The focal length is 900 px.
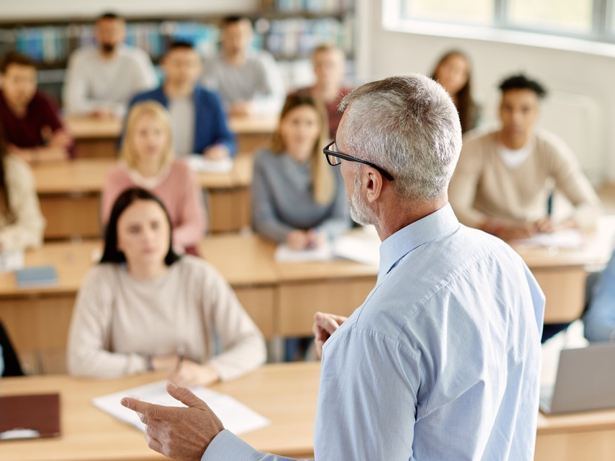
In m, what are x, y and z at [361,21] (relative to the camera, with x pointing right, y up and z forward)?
(0.59, 2.26, 9.83)

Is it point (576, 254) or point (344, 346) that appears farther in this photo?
point (576, 254)

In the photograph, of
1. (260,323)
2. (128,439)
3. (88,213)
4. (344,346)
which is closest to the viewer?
(344,346)

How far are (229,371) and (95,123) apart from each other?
417 centimetres

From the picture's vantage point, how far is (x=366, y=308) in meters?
1.39

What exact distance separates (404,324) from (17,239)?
9.64ft

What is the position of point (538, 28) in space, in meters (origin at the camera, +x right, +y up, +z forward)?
(2.08, 1.82, 8.25)

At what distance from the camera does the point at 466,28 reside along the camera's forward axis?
9.03 m

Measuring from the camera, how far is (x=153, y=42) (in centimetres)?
919

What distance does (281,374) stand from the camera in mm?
2718

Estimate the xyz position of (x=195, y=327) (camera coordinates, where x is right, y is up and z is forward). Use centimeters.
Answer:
(-38, -32, 301)

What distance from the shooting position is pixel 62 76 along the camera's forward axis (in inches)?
361

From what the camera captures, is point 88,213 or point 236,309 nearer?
point 236,309

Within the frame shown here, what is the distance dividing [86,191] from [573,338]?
2688 millimetres

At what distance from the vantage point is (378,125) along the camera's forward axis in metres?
1.39

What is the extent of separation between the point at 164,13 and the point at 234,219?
15.6ft

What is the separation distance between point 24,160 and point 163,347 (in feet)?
9.35

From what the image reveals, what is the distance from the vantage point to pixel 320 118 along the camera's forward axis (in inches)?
169

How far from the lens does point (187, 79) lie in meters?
5.65

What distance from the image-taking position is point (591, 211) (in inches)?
167

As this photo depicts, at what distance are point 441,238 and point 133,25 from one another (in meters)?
8.24

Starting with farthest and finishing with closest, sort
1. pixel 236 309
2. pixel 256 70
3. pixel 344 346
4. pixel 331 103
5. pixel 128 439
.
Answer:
pixel 256 70 > pixel 331 103 > pixel 236 309 > pixel 128 439 > pixel 344 346

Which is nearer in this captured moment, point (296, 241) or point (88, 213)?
point (296, 241)
